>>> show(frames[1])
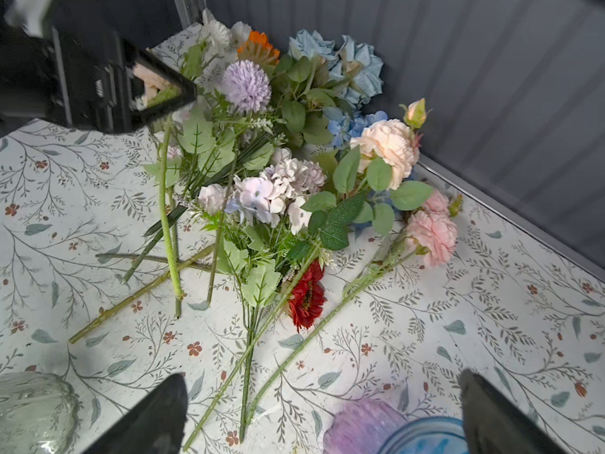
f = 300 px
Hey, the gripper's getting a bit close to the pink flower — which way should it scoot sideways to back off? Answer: Left
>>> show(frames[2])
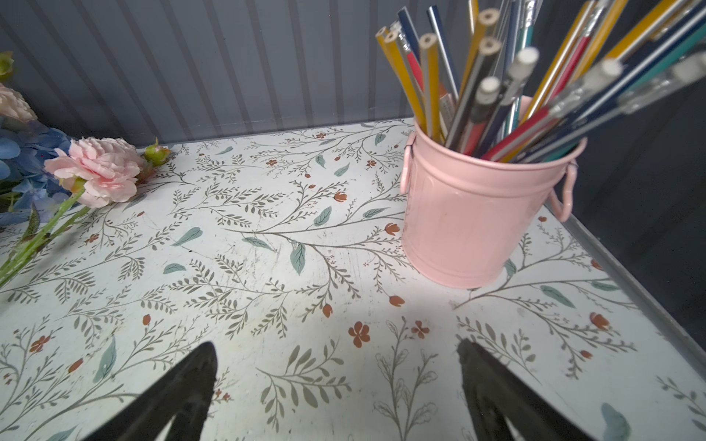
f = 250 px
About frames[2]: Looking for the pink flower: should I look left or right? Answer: Left
